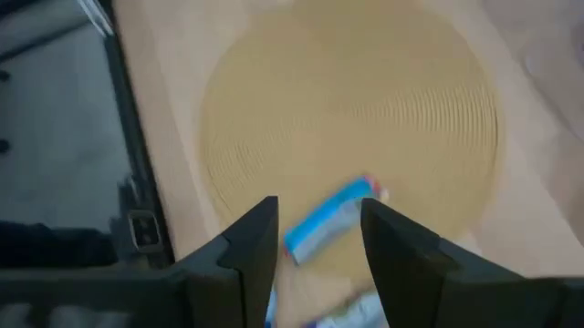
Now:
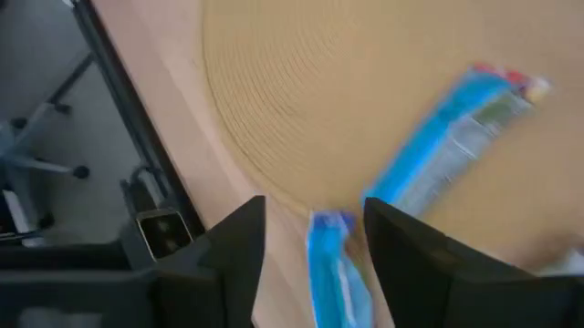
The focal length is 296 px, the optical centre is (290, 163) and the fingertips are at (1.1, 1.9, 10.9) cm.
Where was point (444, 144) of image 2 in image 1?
[338, 214]
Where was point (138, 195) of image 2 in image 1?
[128, 196]
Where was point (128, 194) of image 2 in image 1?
[121, 194]
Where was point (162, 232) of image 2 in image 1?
[142, 229]
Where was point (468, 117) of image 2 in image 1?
[353, 201]
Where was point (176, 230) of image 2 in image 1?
[151, 229]
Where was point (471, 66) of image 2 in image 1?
[359, 173]
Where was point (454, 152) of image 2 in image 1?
[342, 220]
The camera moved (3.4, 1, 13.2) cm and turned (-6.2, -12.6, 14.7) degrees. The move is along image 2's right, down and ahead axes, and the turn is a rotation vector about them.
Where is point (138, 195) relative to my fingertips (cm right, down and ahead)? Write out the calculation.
Match in image 1: (128, 196)
Lens distortion: small
Corrected for the turn = (128, 196) rotated by (6.2, 12.6, -14.7) degrees = (213, 191)
Shift in x = 213 - 138 = 75 px
Pixels from centre = 213 - 290 = -77 px
Depth = (focal length * move right - pixels from centre * move ahead) / shift = (296 * 3.4 - (-77) * 13.2) / 75 = (1006.4 - (-1016.4)) / 75 = 2022.8 / 75 = 27.0 cm
Right of the camera = (x - centre x) * depth / focal length = (138 - 290) * 27.0 / 296 = -13.9 cm
Down from the camera = (y - centre y) * depth / focal length = (195 - 163) * 27.0 / 296 = 2.9 cm
Offset = (right, down, depth) - fingertips = (-13.9, 2.9, 27.0) - (1.1, 1.9, 10.9) = (-15.0, 1.0, 16.1) cm
Between the fingers? no
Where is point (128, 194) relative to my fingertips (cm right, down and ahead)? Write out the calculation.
Match in image 1: (121, 194)
Lens distortion: small
Corrected for the turn = (121, 194) rotated by (6.2, 12.6, -14.7) degrees = (207, 191)
Shift in x = 207 - 128 = 79 px
Pixels from centre = 207 - 290 = -83 px
Depth = (focal length * move right - pixels from centre * move ahead) / shift = (296 * 3.4 - (-83) * 13.2) / 79 = (1006.4 - (-1095.6)) / 79 = 2102 / 79 = 26.6 cm
Right of the camera: about -14.7 cm
Down from the camera: about 2.8 cm
Offset = (right, down, depth) - fingertips = (-14.7, 2.8, 26.6) - (1.1, 1.9, 10.9) = (-15.8, 0.9, 15.7) cm
Between the fingers? no
